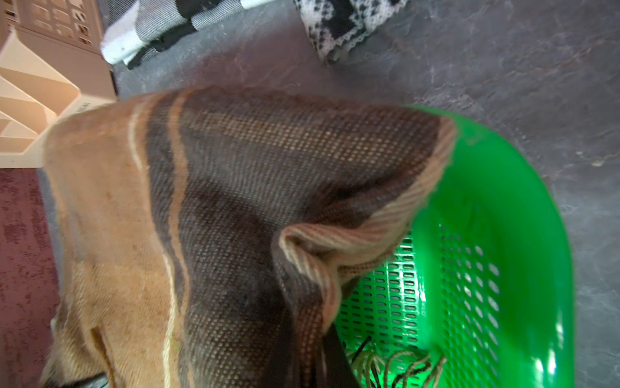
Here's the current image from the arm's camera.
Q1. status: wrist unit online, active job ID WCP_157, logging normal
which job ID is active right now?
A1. The active job ID is WCP_157.

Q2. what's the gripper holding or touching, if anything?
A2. a brown and tan striped cloth

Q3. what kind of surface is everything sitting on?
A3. a grey marbled surface

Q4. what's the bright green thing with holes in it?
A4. It's a plastic basket.

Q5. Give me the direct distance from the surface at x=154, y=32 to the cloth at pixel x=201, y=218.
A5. ~11.3 in

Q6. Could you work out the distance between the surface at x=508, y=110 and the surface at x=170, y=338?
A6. ~10.8 in

